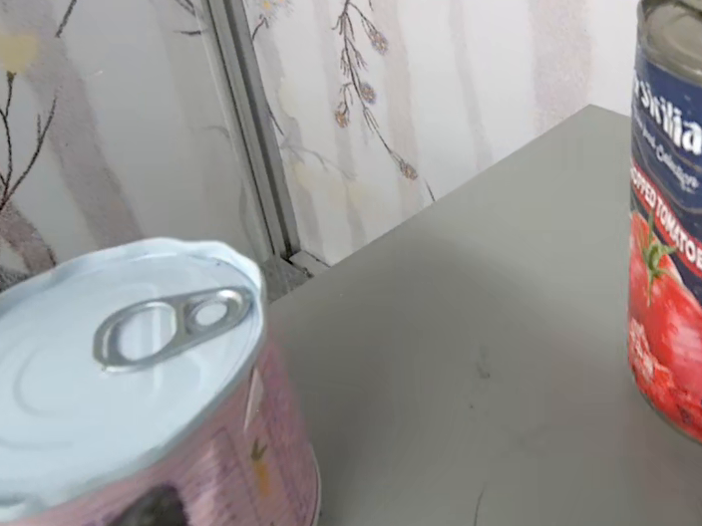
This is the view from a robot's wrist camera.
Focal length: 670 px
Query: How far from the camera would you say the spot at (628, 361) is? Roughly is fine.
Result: 21 cm
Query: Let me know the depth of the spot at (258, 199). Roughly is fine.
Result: 91 cm
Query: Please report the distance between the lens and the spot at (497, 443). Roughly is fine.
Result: 20 cm
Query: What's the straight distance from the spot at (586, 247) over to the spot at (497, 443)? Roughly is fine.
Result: 9 cm
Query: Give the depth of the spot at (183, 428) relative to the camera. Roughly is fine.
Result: 15 cm
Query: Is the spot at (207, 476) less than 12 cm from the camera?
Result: nope
